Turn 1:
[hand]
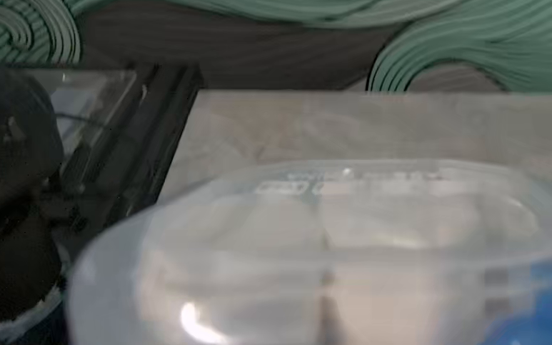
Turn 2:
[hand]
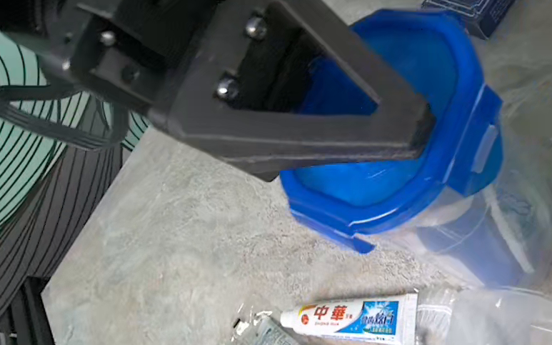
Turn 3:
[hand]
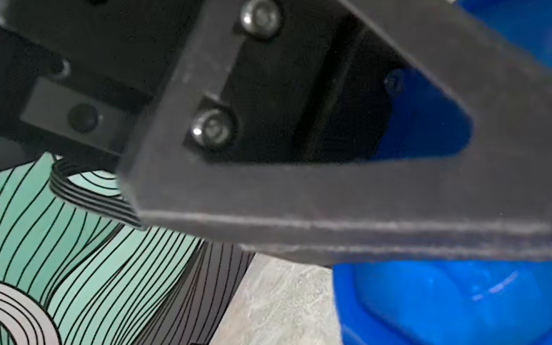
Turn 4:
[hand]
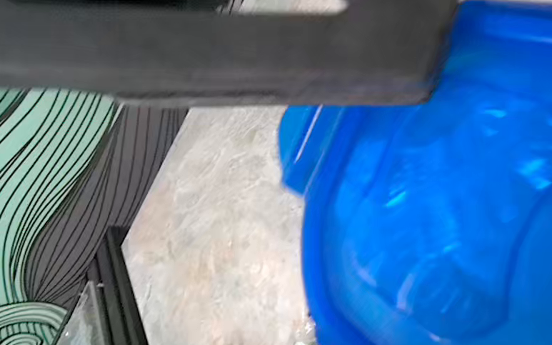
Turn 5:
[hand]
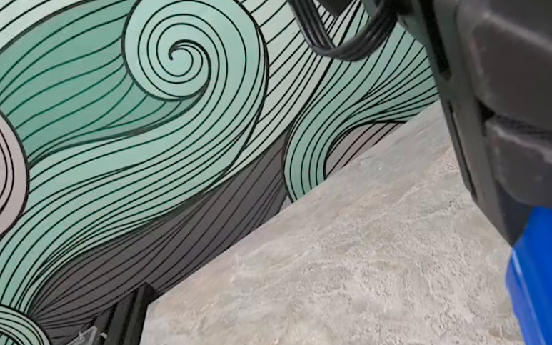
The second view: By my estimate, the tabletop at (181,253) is 18.7 inches from the camera.
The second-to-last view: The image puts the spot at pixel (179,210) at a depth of 20.8 inches.
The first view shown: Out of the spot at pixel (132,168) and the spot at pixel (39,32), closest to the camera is the spot at pixel (132,168).
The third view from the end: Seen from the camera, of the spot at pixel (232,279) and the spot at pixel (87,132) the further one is the spot at pixel (232,279).
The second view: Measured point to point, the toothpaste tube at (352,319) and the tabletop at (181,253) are 8.7 inches apart.
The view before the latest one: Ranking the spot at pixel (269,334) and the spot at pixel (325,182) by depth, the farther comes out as the spot at pixel (269,334).
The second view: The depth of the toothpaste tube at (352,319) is 11.8 inches.
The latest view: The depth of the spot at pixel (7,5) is 20.3 inches.
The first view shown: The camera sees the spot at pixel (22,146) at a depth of 9.9 inches.
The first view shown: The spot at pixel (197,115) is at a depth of 20.6 inches.
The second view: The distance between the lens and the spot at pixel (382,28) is 7.0 inches.
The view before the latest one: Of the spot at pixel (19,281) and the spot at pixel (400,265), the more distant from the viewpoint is the spot at pixel (19,281).
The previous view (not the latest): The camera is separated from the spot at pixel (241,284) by 15.8 inches.
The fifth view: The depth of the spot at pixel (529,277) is 3.7 inches.
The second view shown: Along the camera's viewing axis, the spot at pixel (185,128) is 6.3 inches out.
